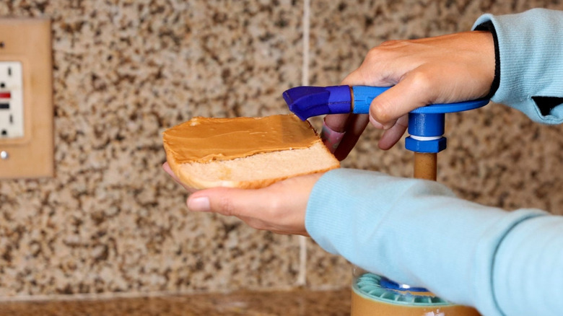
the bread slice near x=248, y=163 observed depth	61.6 centimeters
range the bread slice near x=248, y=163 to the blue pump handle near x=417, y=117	11.3 centimeters
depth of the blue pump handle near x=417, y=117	59.6 centimeters
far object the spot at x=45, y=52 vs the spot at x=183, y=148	The spot at x=45, y=52
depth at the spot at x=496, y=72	60.9 centimeters
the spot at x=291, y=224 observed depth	56.2 centimeters
